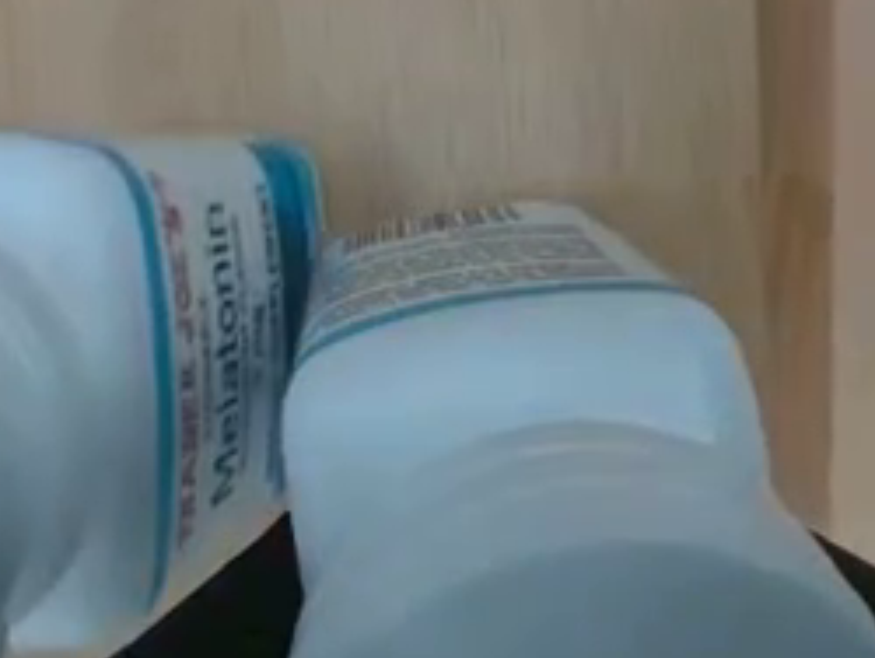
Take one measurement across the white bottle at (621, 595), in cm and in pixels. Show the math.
True size: about 3.4 cm
Opposite edges: (309, 595), (855, 595)
Size in pixels = 855 - 309 = 546 px
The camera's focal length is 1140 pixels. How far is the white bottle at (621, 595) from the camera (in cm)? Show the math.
Depth = focal length * true size / size in pixels = 1140 * 3.4 / 546 = 7.1 cm
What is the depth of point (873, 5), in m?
0.271
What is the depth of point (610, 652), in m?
0.066
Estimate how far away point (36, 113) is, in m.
0.165
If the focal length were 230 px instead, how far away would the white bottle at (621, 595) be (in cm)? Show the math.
Depth = focal length * true size / size in pixels = 230 * 3.4 / 546 = 1.4 cm
